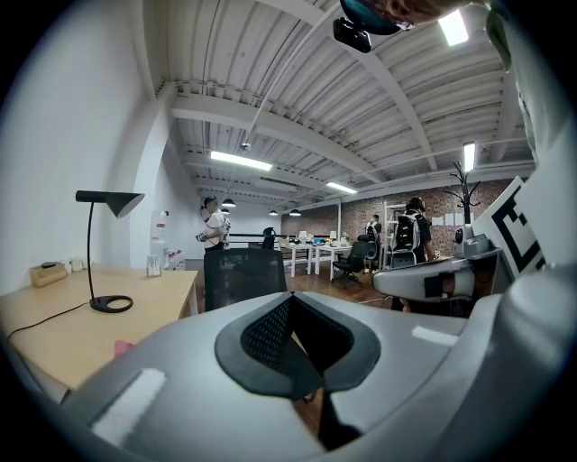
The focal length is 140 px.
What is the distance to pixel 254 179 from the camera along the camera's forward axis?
14.659 ft

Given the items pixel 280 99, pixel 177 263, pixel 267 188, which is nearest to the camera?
pixel 280 99

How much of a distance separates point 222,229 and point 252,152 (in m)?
2.18

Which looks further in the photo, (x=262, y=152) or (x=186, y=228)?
(x=186, y=228)

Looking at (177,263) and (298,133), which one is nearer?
(298,133)

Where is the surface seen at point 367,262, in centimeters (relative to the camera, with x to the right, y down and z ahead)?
(238.2, 110.6, 373.8)

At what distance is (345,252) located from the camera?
126.97 inches

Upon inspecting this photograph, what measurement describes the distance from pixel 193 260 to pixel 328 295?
13.584 ft

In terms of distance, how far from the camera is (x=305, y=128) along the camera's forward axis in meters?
2.12

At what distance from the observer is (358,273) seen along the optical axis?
3.31 m

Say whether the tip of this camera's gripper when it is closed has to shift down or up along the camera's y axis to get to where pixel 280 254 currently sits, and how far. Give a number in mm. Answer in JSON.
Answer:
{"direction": "down", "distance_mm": 137}

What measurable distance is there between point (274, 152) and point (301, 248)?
2.43 meters

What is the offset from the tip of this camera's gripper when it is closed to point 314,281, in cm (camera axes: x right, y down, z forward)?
(53.8, 117.3, 270.5)

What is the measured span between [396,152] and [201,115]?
3.87m

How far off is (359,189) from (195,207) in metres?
6.11

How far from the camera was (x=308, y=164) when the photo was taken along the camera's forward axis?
3.65 metres

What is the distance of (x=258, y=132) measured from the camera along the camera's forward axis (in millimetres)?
1884

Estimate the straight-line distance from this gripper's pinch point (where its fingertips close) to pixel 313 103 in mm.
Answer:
2443

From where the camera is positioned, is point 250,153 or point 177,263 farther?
point 250,153

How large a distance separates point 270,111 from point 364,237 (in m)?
3.23

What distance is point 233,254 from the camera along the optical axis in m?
0.78

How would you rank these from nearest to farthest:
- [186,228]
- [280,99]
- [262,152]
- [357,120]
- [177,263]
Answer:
[280,99] < [357,120] < [177,263] < [262,152] < [186,228]

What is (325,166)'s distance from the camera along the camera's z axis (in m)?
3.71

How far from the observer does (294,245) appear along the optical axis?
327.4cm

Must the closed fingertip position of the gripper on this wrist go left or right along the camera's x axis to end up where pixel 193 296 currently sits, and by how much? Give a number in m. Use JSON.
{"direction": "left", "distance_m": 0.750}

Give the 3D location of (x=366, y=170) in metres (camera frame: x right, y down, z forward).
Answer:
(1.987, -1.437, 3.079)

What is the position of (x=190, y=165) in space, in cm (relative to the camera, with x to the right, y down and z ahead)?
(-295.5, -181.3, 335.9)
